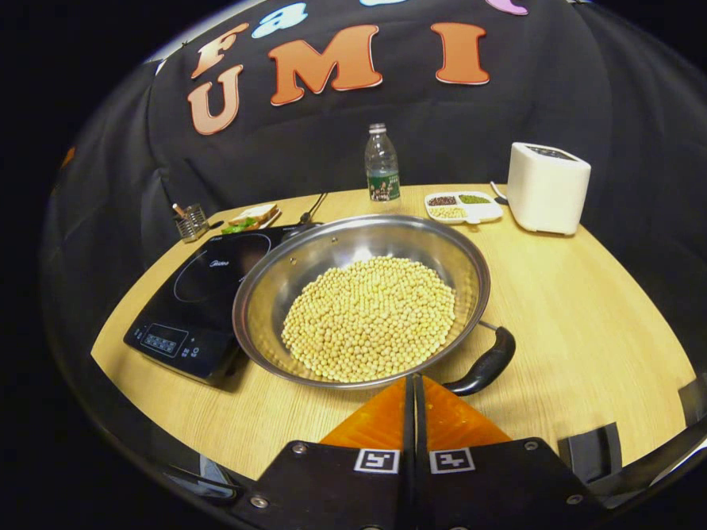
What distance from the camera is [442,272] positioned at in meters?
0.268

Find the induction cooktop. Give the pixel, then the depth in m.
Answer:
[199,297], 0.314 m

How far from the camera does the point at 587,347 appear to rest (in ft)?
0.515

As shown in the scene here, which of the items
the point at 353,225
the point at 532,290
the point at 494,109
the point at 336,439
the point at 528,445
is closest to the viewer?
the point at 528,445

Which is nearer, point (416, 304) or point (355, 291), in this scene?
point (416, 304)

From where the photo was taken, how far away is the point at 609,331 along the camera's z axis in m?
0.158

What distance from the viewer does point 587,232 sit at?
0.319m

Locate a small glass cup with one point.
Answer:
(192, 222)

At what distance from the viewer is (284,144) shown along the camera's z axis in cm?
68.3

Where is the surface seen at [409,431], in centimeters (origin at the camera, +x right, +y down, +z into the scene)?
(1.8, 7.7, 8.0)

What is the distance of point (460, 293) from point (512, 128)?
63.3 centimetres

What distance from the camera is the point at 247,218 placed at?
556 mm

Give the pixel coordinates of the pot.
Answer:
(363, 297)

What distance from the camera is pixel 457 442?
6.7 cm

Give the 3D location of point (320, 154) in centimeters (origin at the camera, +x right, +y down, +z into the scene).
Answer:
(-11.4, -37.1, 69.0)

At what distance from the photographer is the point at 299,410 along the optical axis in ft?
0.613

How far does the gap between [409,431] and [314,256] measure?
0.891 feet

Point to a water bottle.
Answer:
(382, 165)

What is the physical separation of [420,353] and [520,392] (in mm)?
99

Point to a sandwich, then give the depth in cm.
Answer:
(251,216), 56.3 cm

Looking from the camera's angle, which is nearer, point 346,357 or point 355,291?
point 346,357

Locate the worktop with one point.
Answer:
(585, 297)

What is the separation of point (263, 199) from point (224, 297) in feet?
2.078
